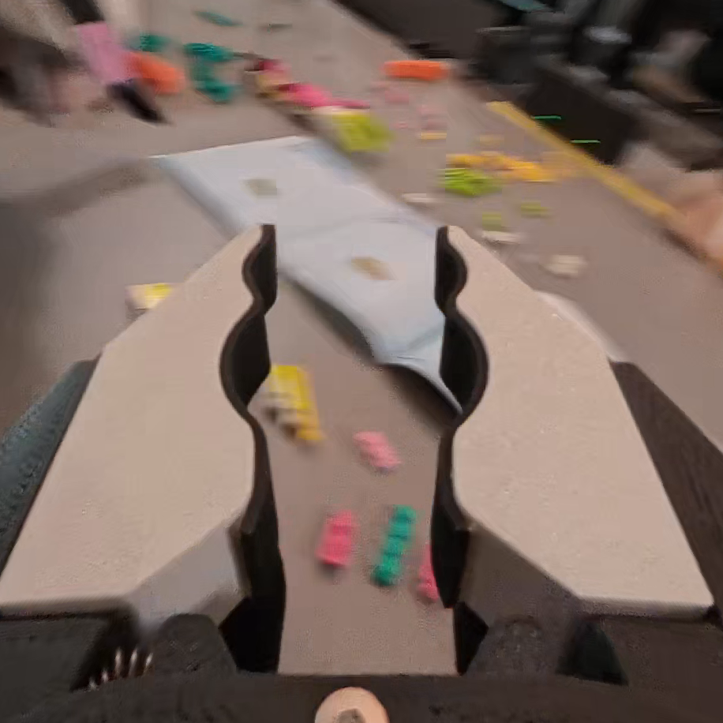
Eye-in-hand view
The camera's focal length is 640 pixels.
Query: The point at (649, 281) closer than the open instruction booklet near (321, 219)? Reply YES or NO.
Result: NO.
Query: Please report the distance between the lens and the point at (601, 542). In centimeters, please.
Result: It's 7.1 centimeters away.
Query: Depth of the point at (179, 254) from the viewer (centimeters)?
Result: Somewhere near 32.0 centimeters.
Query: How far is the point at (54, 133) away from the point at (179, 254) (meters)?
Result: 0.126 meters or so.
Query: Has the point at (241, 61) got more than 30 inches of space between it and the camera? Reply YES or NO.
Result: NO.
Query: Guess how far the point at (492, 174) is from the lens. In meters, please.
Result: Roughly 0.519 meters.
